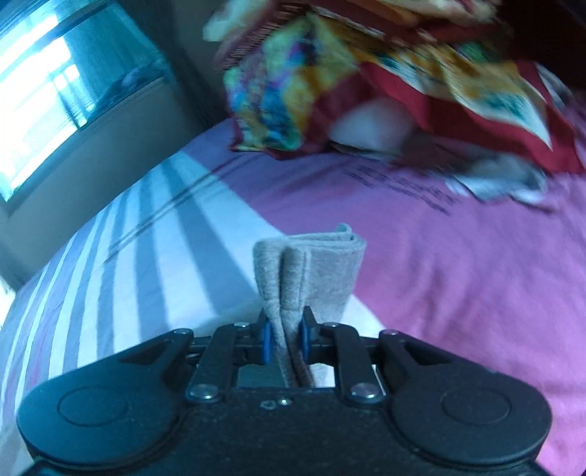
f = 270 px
The depth offset of the point at (328,127) relative to the colourful quilt near (366,73) is 100 mm.
The depth offset of the point at (335,66) relative to the point at (444,307) is 117 mm.
The depth offset of the point at (436,127) relative to the point at (419,285) is 80 mm.
The depth offset of the point at (96,350) relative to the point at (481,305) is 129 mm.
Measured point to point, the point at (444,307) and the colourful quilt near (366,73) are 263 mm apart.
The point at (335,66) and the point at (419,285) sit about 281 mm from each other.
